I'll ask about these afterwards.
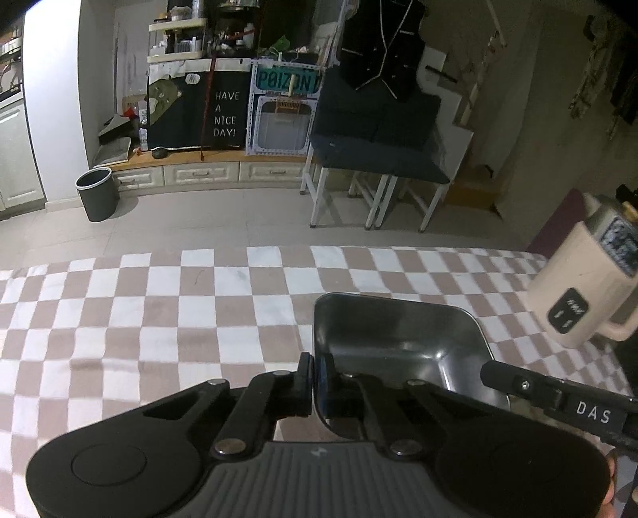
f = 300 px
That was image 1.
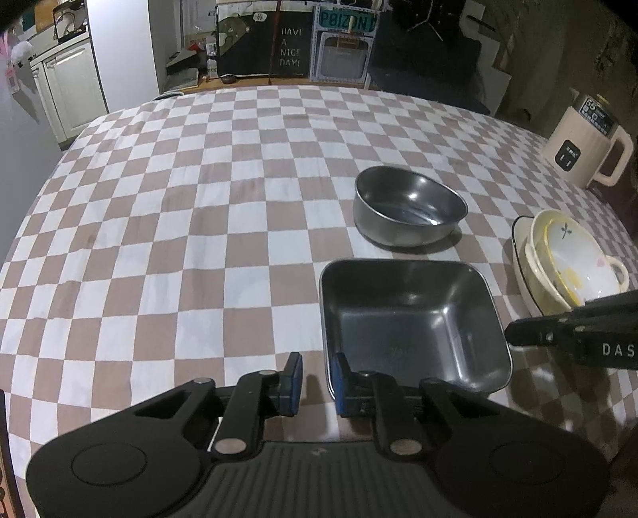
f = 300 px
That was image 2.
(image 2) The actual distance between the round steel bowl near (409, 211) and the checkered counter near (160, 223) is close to 0.26 m.
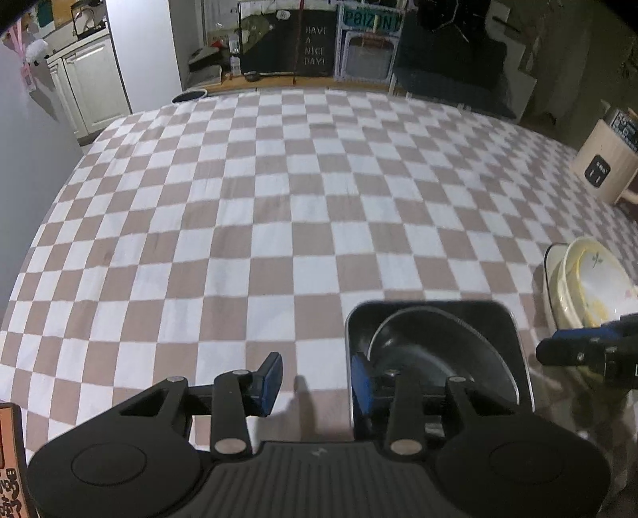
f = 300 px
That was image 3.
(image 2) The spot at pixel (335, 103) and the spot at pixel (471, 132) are 0.26 m apart.
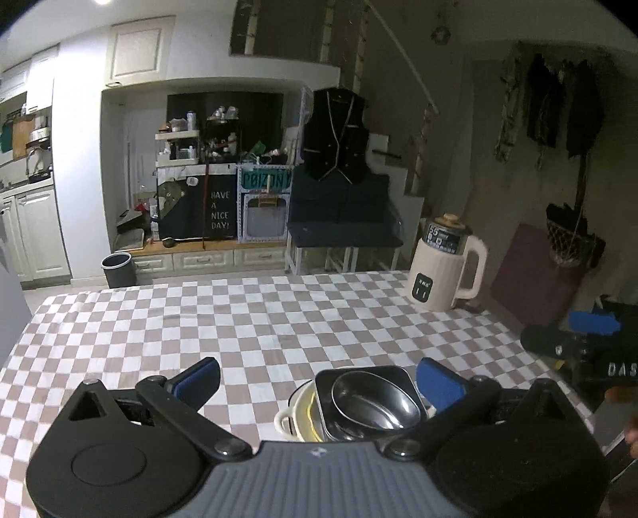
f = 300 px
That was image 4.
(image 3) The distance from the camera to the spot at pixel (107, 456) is 0.05 m.
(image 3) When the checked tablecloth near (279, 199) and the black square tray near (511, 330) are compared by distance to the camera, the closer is the black square tray.
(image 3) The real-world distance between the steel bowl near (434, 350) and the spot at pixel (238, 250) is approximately 0.19 m.
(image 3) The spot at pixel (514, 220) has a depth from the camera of 0.32 m.
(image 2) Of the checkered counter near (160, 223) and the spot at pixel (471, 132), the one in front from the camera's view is the checkered counter near (160, 223).
